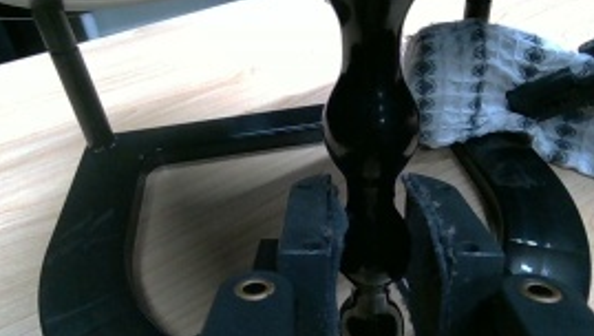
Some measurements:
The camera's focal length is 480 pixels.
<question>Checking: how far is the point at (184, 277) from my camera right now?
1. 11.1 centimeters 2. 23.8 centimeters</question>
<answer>2</answer>
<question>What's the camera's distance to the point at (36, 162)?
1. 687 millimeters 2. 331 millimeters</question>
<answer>2</answer>
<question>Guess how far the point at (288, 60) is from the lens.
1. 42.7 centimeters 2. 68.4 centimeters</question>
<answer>1</answer>
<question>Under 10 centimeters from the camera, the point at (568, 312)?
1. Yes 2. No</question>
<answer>1</answer>
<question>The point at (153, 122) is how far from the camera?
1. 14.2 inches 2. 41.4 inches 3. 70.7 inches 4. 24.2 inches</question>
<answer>1</answer>
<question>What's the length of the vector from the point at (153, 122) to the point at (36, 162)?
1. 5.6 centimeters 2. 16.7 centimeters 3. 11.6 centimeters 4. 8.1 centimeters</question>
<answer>4</answer>
